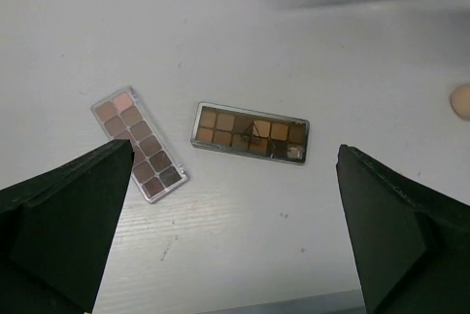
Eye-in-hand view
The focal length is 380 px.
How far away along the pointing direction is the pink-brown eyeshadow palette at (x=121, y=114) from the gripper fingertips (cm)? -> about 18.5 centimeters
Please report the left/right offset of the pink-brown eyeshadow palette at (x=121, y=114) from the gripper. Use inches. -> left: 5.4 inches
